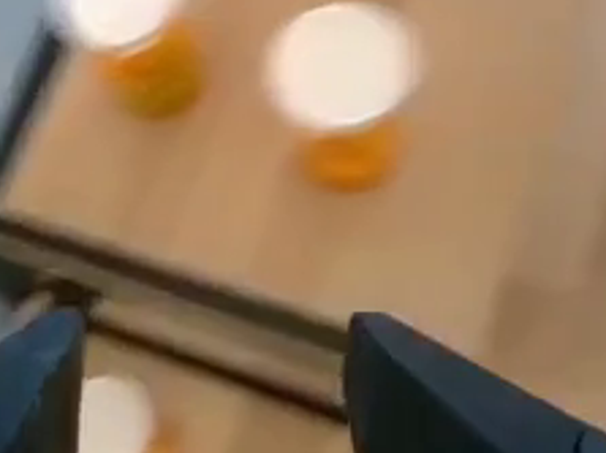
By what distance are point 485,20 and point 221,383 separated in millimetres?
226

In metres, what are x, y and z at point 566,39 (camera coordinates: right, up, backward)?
(0.101, 0.074, -0.369)

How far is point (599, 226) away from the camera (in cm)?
48.8

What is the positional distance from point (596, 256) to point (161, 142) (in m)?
0.242

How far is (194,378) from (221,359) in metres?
0.018

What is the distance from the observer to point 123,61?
0.332m

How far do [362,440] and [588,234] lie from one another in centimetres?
40.9

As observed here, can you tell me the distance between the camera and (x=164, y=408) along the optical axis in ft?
1.533

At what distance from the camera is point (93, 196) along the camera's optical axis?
0.357 meters

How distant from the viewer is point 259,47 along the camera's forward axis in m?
0.379

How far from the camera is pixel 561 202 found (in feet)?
1.623

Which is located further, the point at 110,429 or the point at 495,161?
the point at 110,429

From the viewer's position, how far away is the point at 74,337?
0.303ft

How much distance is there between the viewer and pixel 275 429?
0.461m

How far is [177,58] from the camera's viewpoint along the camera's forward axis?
341 mm

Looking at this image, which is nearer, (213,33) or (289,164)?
(289,164)

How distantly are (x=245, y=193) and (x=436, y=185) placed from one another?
2.86 inches

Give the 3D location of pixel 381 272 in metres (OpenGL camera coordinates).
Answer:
(0.027, -0.017, -0.338)

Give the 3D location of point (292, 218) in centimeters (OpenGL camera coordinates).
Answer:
(-0.6, 0.3, -34.8)

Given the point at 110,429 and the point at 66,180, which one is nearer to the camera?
the point at 66,180

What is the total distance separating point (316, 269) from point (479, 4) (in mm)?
133
